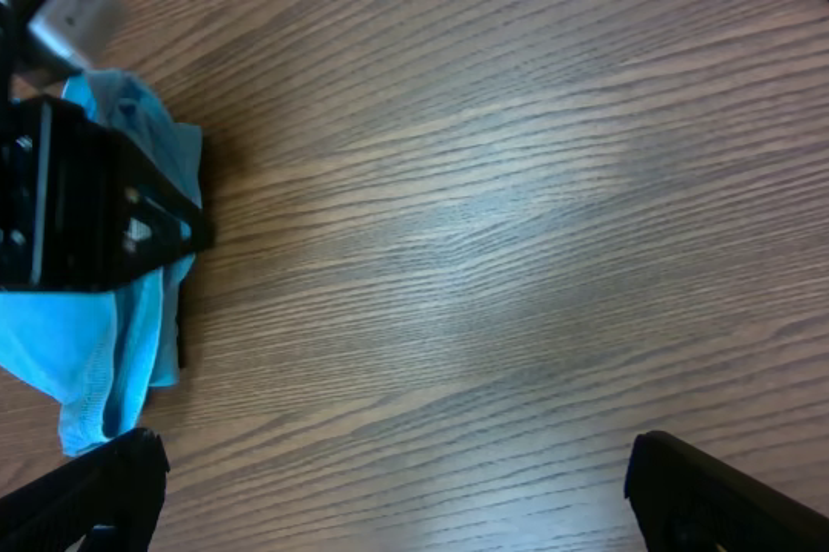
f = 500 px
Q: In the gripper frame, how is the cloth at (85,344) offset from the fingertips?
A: 185 mm to the left / 88 mm down / 176 mm forward.
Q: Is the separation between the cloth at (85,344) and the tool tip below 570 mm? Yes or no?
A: Yes.
